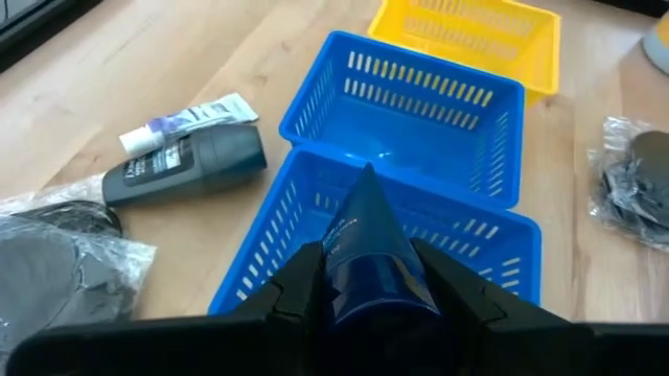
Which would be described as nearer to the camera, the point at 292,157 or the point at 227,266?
the point at 292,157

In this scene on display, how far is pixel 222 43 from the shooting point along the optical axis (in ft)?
1.086

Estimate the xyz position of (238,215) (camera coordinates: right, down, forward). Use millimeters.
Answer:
(-70, 17, 241)

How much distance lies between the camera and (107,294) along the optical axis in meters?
0.192

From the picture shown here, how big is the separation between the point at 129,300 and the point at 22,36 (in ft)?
0.893

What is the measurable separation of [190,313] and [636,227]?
1.077ft

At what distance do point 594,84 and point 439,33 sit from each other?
170mm

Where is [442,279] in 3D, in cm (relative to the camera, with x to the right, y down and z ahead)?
(2.4, 2.0, 7.6)

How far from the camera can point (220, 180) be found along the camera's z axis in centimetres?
22.1

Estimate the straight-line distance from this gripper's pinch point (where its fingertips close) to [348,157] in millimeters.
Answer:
103

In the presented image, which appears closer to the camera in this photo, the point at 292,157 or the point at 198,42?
the point at 292,157

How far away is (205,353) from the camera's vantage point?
36 millimetres

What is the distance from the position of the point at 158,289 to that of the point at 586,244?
30.5cm

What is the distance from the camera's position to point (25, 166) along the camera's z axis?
0.246 m

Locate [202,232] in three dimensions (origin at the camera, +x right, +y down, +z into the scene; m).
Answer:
(-0.093, 0.028, 0.233)

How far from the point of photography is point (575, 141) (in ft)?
1.001

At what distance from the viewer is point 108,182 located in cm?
22.1

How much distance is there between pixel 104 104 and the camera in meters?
0.281

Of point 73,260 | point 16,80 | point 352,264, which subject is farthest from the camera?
point 16,80

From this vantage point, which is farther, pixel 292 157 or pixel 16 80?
pixel 16 80

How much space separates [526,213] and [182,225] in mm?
256

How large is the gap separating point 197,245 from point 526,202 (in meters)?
0.250

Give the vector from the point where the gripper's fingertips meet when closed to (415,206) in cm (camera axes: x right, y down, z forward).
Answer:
(3.9, -1.0, 10.5)

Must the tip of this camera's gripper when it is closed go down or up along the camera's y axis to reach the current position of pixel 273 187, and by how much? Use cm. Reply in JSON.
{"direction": "up", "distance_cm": 2.1}

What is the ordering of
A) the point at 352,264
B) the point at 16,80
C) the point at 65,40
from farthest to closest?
1. the point at 65,40
2. the point at 16,80
3. the point at 352,264

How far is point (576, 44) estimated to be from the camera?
0.381 meters

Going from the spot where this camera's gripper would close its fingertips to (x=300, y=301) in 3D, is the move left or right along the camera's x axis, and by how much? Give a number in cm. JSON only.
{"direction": "left", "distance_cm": 1.7}
